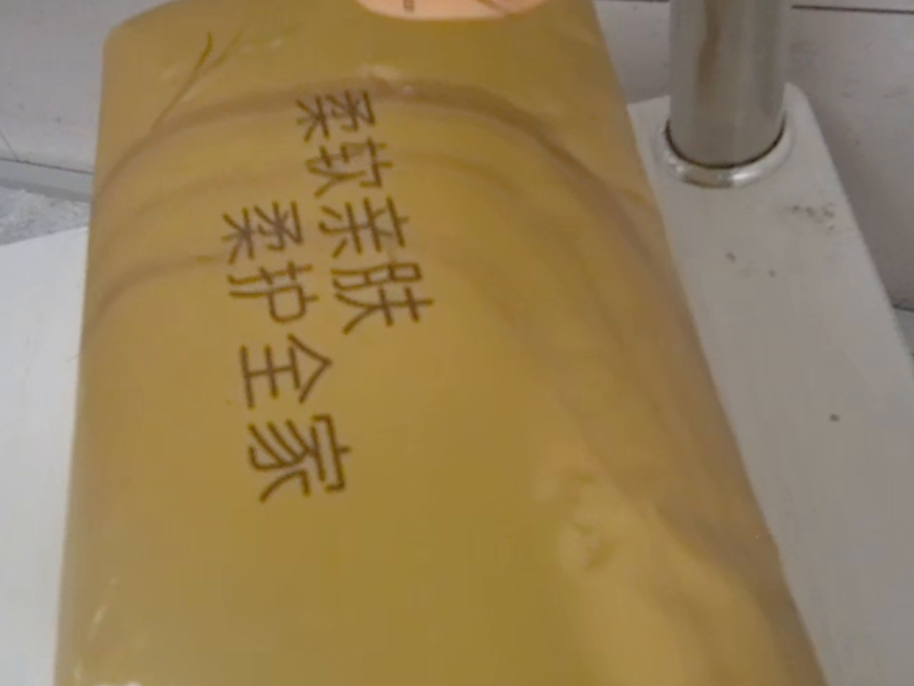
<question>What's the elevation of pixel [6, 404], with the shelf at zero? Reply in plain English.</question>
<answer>Its height is 0 millimeters.</answer>
